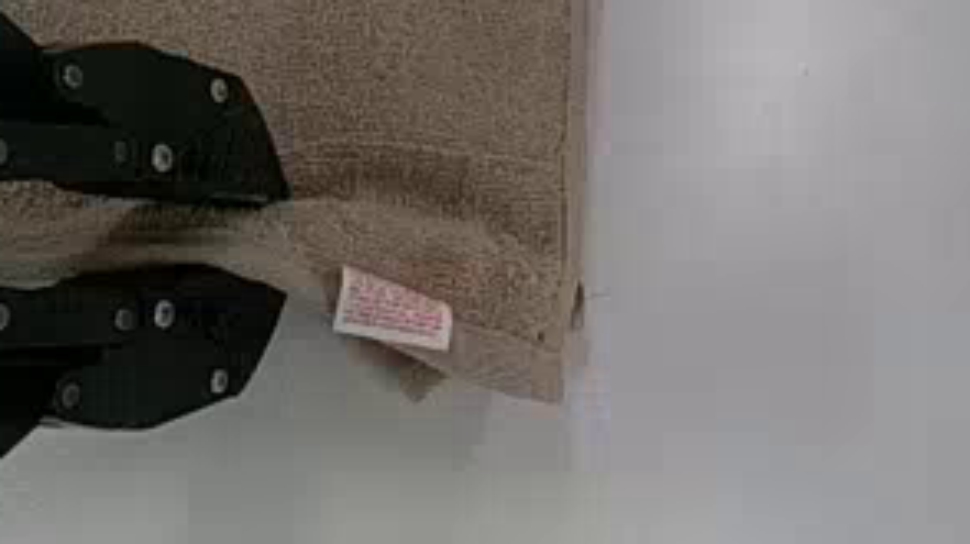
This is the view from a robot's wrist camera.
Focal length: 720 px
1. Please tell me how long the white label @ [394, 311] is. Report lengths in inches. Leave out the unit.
1.1
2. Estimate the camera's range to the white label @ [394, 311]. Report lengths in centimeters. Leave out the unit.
17.7
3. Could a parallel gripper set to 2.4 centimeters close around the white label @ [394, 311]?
yes
